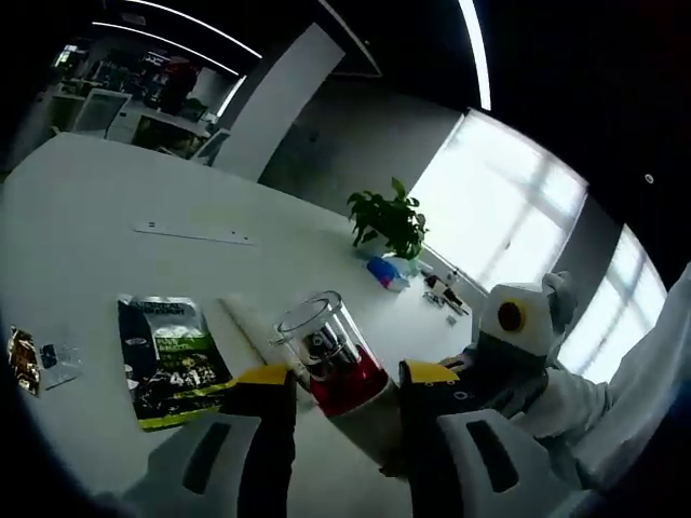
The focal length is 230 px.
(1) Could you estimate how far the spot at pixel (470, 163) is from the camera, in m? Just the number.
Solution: 2.20
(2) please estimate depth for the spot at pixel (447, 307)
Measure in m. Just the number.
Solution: 1.13
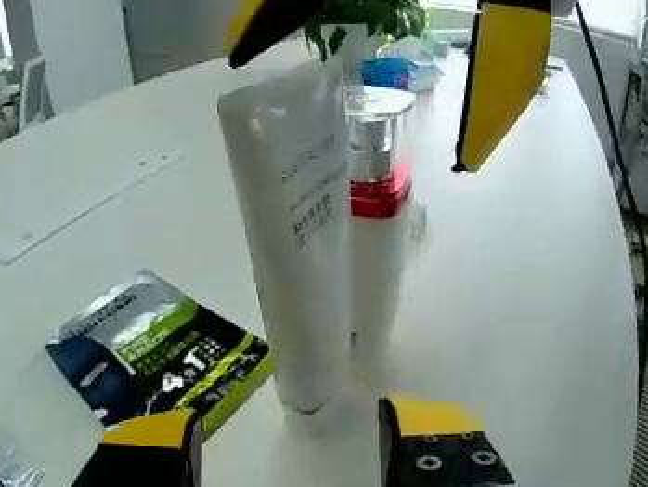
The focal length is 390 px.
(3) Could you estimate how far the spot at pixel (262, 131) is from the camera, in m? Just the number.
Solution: 0.10
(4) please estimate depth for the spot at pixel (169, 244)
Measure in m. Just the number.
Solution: 0.36
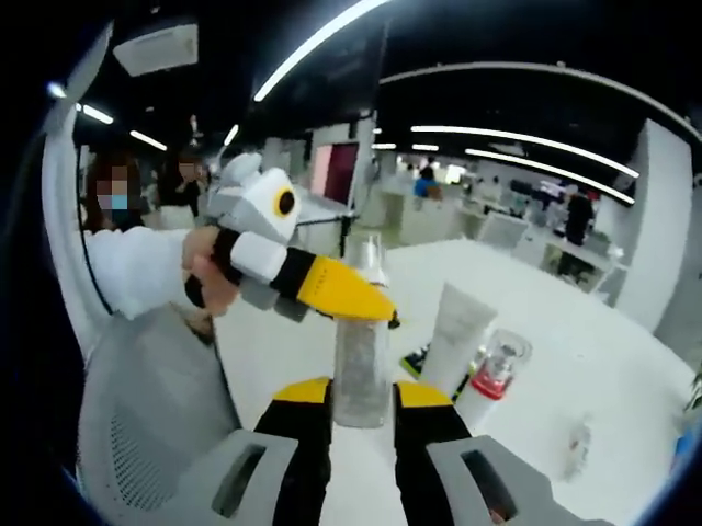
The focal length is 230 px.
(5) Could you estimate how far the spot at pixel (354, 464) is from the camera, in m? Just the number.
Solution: 0.20
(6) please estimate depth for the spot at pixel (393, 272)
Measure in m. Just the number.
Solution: 0.68
